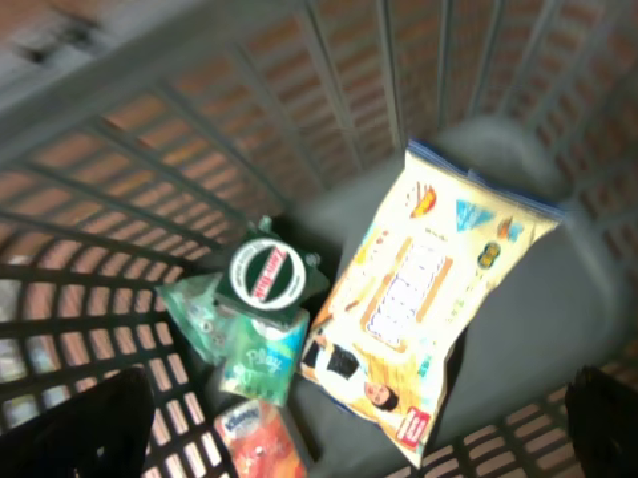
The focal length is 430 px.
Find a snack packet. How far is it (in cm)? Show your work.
Position in the image: (456, 227)
Edge pixels: (353, 411), (483, 184)
Size in the image = √((483 − 353)² + (411 − 184)²) = 262 px
Actual size ≈ 20.8 cm
Distance = focal length × actual size ÷ size in the image = 430 × 20.8 ÷ 262 = 34.1 cm
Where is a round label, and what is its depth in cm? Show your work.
Position in the image: (267, 266)
Edge pixels: (230, 274), (305, 274)
Size in the image = 305 − 230 = 75 px
Actual size ≈ 5.7 cm
Distance = focal length × actual size ÷ size in the image = 430 × 5.7 ÷ 75 = 32.7 cm
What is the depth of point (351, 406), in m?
0.337
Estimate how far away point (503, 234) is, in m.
0.341
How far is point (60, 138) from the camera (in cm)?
19.0
